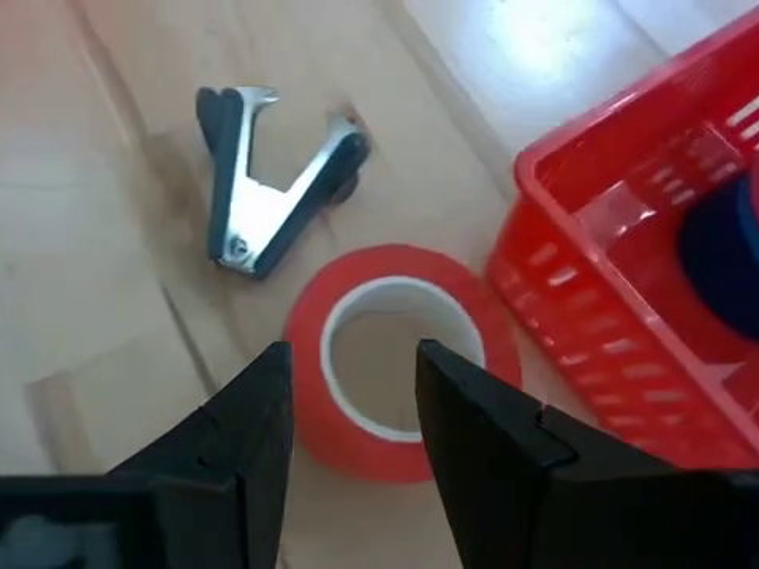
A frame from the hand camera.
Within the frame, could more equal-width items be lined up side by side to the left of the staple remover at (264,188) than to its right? no
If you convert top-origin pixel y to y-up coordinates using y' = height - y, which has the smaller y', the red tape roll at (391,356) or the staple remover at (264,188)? the red tape roll
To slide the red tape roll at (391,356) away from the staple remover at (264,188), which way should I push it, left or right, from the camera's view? right
